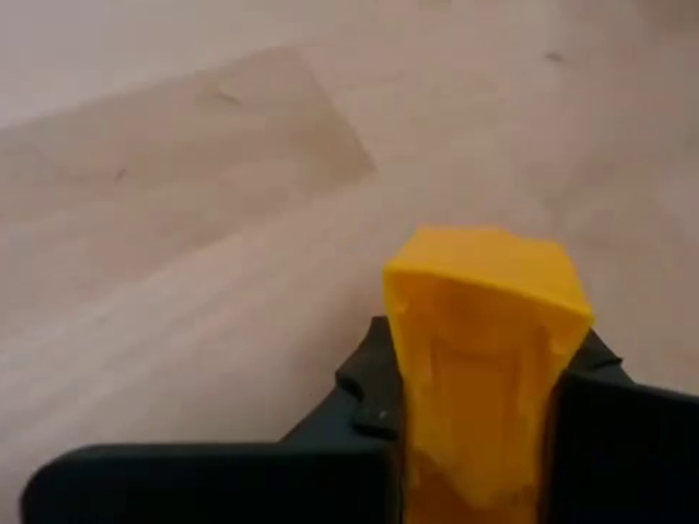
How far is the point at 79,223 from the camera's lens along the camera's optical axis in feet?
0.36

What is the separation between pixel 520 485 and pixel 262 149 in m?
0.10

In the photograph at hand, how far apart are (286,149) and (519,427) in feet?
0.31

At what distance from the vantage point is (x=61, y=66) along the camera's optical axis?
4.81 inches

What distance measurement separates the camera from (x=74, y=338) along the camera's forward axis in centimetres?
10.1

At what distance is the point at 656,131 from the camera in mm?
185

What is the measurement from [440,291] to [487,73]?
0.12 metres

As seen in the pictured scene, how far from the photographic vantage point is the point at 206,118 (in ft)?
0.42

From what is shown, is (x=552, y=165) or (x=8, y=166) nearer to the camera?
(x=8, y=166)

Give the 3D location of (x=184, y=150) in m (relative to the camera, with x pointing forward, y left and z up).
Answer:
(0.124, 0.043, 0.029)

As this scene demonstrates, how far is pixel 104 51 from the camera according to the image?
127 mm

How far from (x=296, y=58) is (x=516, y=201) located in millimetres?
82

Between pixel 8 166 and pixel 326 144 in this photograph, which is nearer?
pixel 8 166

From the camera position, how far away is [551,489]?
0.222ft

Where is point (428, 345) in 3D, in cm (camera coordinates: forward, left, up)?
(7.6, -1.3, -1.4)

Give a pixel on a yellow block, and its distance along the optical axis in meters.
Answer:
(482, 363), 0.073 meters

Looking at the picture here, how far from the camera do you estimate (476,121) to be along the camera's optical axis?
0.16 m

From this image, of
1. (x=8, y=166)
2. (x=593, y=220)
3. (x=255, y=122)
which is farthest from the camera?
(x=593, y=220)
